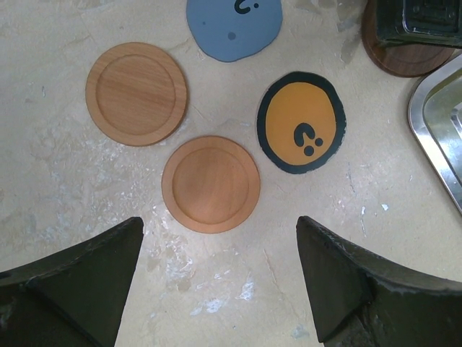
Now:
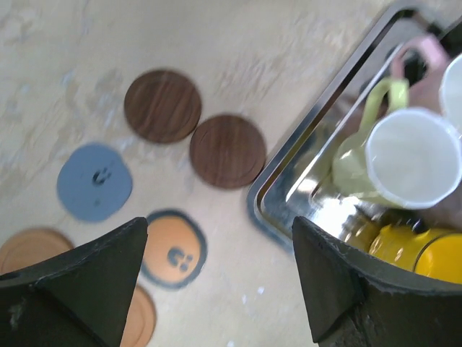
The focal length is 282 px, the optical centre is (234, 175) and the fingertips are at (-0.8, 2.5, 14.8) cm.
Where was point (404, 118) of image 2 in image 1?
out of view
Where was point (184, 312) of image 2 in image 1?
[292, 202]
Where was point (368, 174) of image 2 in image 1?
out of view
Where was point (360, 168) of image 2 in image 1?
out of view
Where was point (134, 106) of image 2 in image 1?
out of view
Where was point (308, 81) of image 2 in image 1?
out of view
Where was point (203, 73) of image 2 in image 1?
out of view
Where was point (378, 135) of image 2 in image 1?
out of view
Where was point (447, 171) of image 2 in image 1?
out of view
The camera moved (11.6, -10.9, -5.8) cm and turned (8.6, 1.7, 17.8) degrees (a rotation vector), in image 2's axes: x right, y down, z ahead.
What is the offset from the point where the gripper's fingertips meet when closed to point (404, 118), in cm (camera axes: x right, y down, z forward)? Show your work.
Same point in image 1: out of view, so can't triangulate
Depth by eye ~ 23.8 cm
Right of the camera ~ 14.5 cm
Down from the camera ~ -4.9 cm
From the fingertips = (right, down, depth) - fingertips = (14.5, -4.9, 23.8) - (-0.8, 2.5, 14.8) = (15.3, -7.4, 9.0) cm
Would the fingertips close on that exact spot? no
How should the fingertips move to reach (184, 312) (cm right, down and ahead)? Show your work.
Same point in image 1: (292, 202)
Lens distortion: small
With the camera's turn undone = (292, 202) rotated by (-8.6, -1.7, -17.8) degrees = (297, 226)
Disparity in x = 297 - 184 = 113 px
Pixels from centre = 297 - 234 = 63 px
Depth = (focal length * move right - pixels from centre * move ahead) / disparity = (282 * 11.6 - 63 * (-5.8)) / 113 = (3271.2 - (-365.4)) / 113 = 3636.6 / 113 = 32.2 cm
Right of the camera = (x - centre x) * depth / focal length = (184 - 234) * 32.2 / 282 = -5.7 cm
Down from the camera = (y - centre y) * depth / focal length = (312 - 175) * 32.2 / 282 = 15.6 cm
From the fingertips = (right, down, depth) - fingertips = (-5.7, 15.6, 32.2) - (-0.8, 2.5, 14.8) = (-4.9, 13.1, 17.4) cm
Would the fingertips close on that exact spot? no
